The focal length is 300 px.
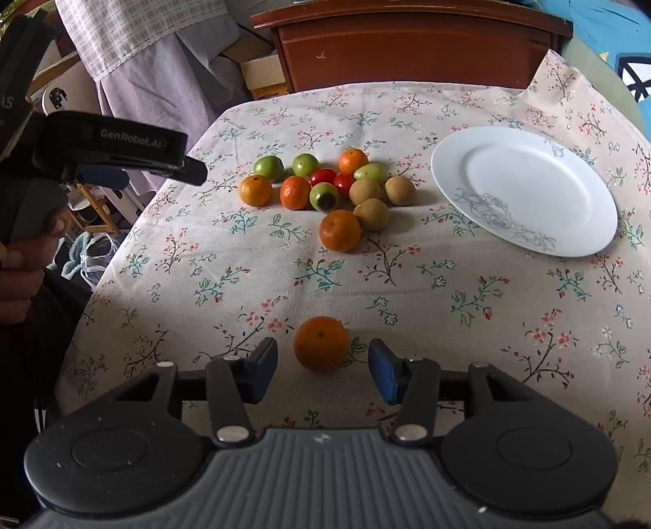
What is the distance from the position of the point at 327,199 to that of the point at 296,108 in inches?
10.53

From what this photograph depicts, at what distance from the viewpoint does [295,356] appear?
177mm

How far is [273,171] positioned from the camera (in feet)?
0.997

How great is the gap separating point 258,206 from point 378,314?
0.171 meters

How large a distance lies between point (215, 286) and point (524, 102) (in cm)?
48.6

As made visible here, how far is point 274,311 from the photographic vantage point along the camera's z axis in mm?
218

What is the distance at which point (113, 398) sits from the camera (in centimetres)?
6.1

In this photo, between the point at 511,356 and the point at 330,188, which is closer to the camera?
the point at 511,356

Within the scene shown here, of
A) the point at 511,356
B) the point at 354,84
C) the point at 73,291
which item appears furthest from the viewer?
the point at 354,84

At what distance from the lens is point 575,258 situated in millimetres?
189

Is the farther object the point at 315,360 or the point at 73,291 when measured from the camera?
the point at 73,291

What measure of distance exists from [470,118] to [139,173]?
2.581ft

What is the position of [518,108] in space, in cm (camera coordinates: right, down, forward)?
(28.9, -24.2, 32.6)

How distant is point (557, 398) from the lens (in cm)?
13.4

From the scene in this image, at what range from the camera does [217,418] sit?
0.062m

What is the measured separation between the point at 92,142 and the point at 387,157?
28.1 centimetres

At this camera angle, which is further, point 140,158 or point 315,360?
point 315,360

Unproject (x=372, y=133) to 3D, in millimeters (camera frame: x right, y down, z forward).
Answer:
(63, -173, 343)

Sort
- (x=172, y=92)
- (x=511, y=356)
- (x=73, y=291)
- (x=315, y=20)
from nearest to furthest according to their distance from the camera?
(x=511, y=356) < (x=73, y=291) < (x=315, y=20) < (x=172, y=92)

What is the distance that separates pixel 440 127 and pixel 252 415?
37.2 cm

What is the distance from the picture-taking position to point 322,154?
0.333 meters

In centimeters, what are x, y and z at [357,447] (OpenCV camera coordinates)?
(0.7, 3.4, 5.3)

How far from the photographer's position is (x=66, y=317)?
24.6cm
